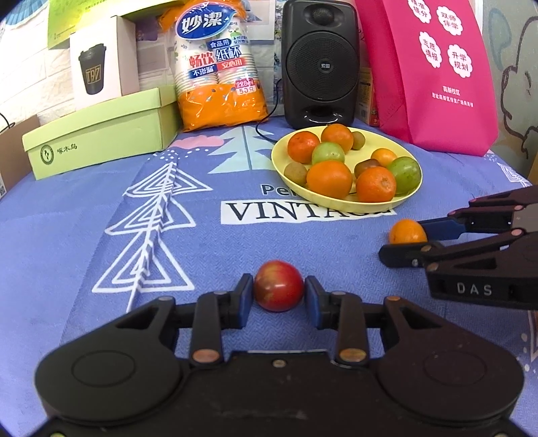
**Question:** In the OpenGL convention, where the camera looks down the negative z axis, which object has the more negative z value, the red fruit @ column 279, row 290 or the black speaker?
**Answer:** the black speaker

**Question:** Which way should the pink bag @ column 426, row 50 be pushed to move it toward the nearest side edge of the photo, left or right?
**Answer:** right

